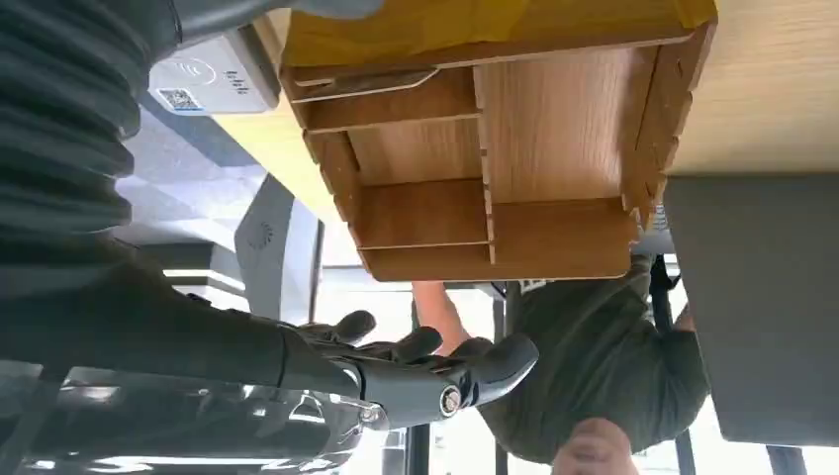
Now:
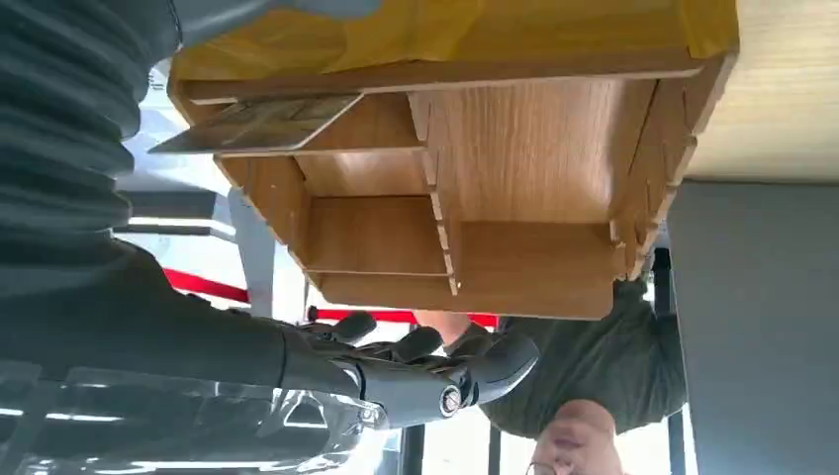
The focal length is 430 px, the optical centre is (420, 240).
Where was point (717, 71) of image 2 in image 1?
[704, 36]
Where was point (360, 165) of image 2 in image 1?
[408, 154]
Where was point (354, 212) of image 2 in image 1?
[402, 196]
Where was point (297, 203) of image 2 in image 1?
[354, 188]
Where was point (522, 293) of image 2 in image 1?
[552, 259]
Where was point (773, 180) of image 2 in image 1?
[753, 174]
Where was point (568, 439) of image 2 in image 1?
[588, 454]
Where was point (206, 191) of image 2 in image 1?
[206, 242]
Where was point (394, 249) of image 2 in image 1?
[439, 225]
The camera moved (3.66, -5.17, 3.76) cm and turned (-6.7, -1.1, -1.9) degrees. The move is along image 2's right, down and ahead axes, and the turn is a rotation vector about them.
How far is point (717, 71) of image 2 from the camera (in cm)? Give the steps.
Same point in image 1: (704, 36)
Lens distortion: small
With the camera's turn undone = (704, 36) rotated by (6.7, 1.1, 1.9) degrees = (743, -22)
Parallax in y = -22 - 71 = -93 px
Pixels from centre = -22 - 240 = -262 px
Depth = (focal length * move down - pixels from centre * move ahead) / parallax = (430 * (-5.17) - (-262) * 3.76) / (-93) = (-2223.1 - (-985.12)) / (-93) = -1237.98 / (-93) = 13.3 cm
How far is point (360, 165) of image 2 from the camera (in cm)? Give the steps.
Same point in image 1: (408, 154)
Lens distortion: small
With the camera's turn undone = (408, 154) rotated by (6.7, 1.1, 1.9) degrees = (420, 100)
Parallax in y = 100 - 165 = -65 px
Pixels from centre = 100 - 240 = -140 px
Depth = (focal length * move down - pixels from centre * move ahead) / parallax = (430 * (-5.17) - (-140) * 3.76) / (-65) = (-2223.1 - (-526.4)) / (-65) = -1696.7 / (-65) = 26.1 cm
